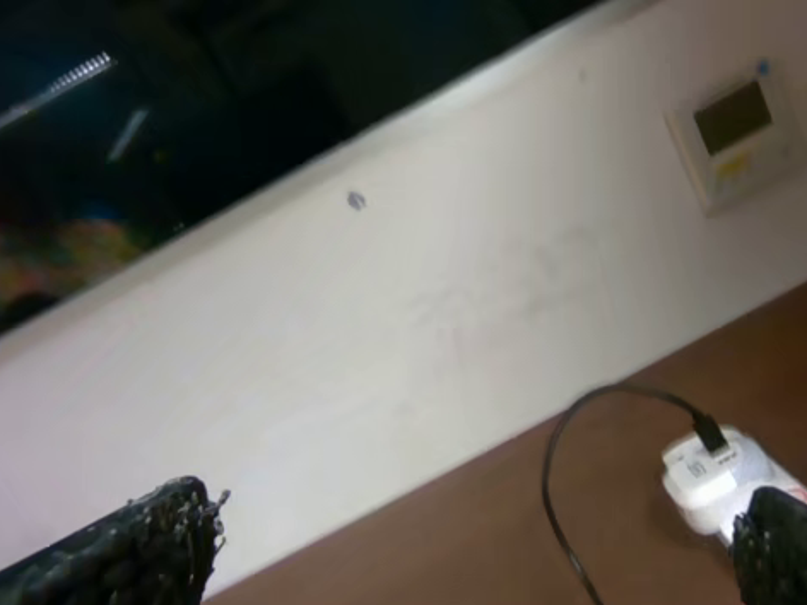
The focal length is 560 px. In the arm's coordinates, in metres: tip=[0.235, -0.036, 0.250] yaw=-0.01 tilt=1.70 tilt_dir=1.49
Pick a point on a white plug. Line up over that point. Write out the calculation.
White plug: pixel (713, 481)
Where the gripper would land: below the picture
Error right in the picture ≈ 0.062 m
Error up in the picture ≈ 0.246 m
Picture right, in the arm's axes = (cos(yaw), sin(yaw)) = (cos(-0.01), sin(-0.01)) = (1.000, -0.010)
Picture up, in the arm's axes = (-sin(yaw), cos(yaw)) = (0.010, 1.000)
Move = error right · picture right + error up · picture up = 0.062 · (1.000, -0.010) + 0.246 · (0.010, 1.000) = (0.064, 0.245) m
New position = tip + move = (0.235, -0.036) + (0.064, 0.245) = (0.299, 0.209) m
Length of the move = √(0.064² + 0.245²) = 0.253 m
Lined up to begin with (within 0.02 m)? 0.253 ≥ 0.02, so no
